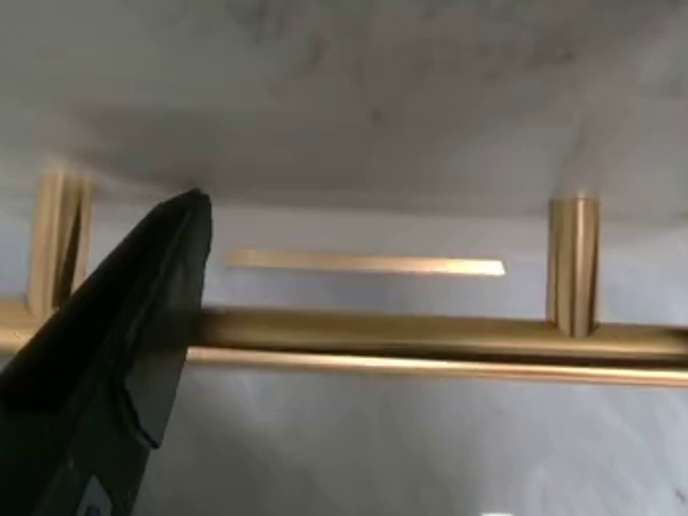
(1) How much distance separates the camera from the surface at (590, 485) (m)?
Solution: Looks like 0.49 metres.
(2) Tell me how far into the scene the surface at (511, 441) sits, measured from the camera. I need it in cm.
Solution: About 50 centimetres.
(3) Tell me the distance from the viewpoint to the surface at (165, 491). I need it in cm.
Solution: Maybe 52 centimetres.
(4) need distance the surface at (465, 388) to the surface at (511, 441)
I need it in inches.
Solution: Just about 2 inches.
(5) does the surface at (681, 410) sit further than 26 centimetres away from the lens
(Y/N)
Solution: Y
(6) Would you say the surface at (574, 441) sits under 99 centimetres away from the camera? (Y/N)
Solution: Y
